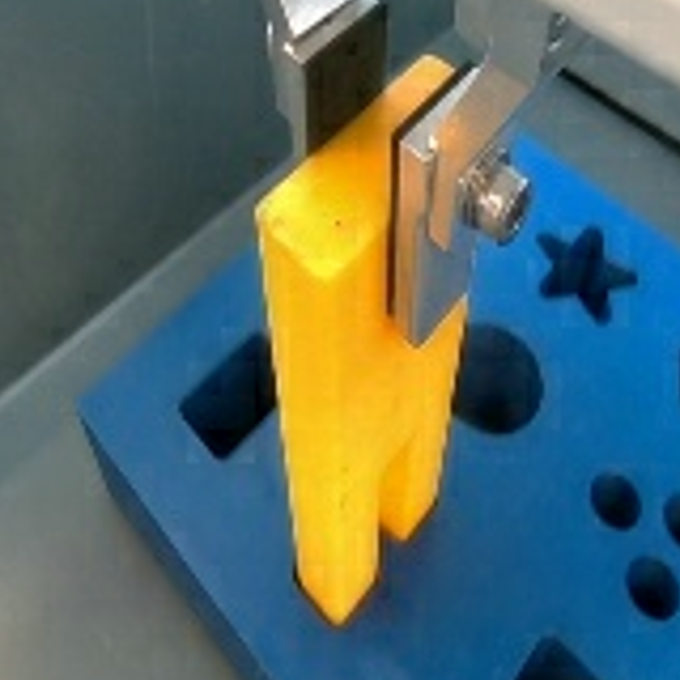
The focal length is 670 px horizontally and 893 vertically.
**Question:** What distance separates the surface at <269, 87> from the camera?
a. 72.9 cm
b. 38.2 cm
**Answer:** b

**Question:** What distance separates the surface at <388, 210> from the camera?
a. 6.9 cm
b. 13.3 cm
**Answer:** b

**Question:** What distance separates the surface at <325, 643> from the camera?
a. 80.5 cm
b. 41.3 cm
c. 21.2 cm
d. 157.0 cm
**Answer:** c

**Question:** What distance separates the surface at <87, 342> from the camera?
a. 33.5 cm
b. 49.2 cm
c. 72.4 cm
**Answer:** a

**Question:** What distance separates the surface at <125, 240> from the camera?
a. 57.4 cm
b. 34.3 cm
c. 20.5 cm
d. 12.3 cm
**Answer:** b

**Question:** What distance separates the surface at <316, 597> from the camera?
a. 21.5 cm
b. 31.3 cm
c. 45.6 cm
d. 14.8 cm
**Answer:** a

